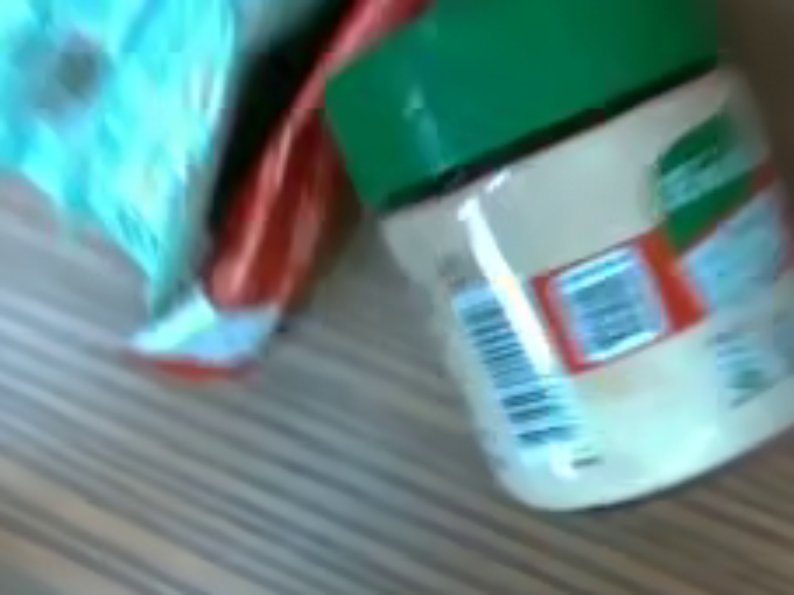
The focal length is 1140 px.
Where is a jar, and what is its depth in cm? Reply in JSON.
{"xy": [543, 120], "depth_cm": 16.8}
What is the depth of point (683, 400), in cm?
17.7
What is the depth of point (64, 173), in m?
0.247
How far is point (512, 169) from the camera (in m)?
0.171
